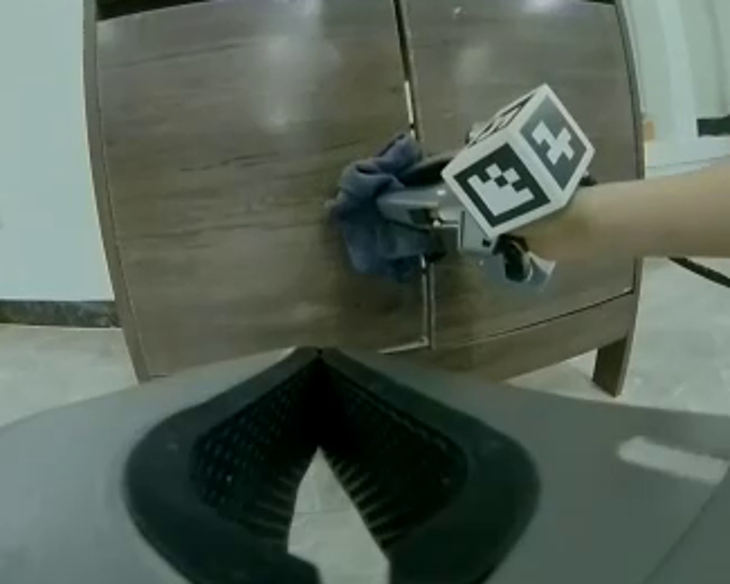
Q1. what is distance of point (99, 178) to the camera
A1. 293 millimetres.

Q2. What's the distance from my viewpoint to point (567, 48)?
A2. 354 millimetres.

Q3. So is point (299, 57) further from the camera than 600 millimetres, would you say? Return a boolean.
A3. False

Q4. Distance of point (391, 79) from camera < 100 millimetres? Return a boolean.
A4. False

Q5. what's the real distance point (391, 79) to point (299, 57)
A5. 108 millimetres.

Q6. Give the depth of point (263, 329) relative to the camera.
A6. 403 millimetres.

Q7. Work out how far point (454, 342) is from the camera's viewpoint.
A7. 462 millimetres.

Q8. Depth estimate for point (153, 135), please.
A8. 292 millimetres.

